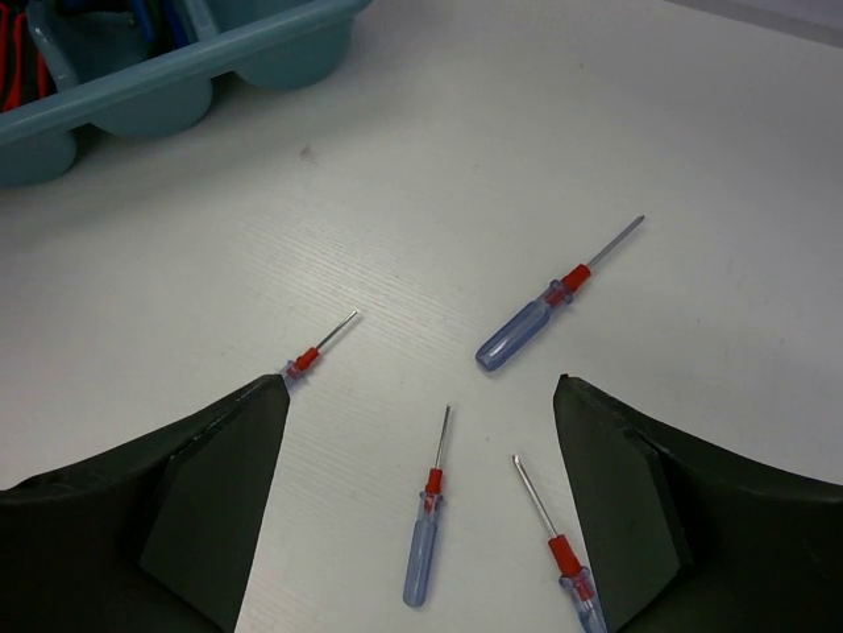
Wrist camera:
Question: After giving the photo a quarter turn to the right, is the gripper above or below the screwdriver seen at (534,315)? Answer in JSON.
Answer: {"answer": "above"}

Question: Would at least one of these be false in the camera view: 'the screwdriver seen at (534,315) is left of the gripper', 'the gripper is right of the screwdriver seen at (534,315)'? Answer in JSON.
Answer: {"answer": "yes"}

